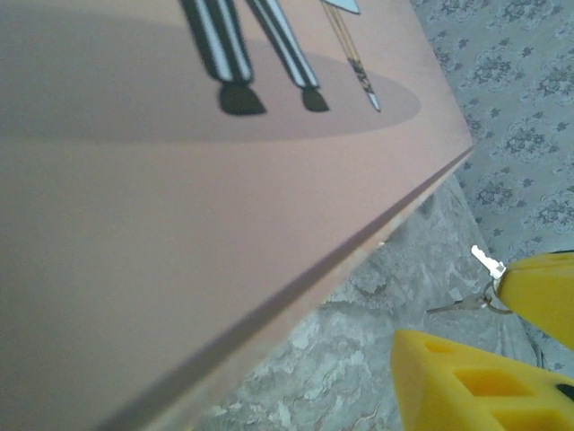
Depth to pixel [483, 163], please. 550 mm
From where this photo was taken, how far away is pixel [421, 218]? 333 mm
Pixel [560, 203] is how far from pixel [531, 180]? 50 mm
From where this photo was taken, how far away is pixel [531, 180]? 521 mm
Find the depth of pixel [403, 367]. 85 mm
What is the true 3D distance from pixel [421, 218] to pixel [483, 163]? 294 mm
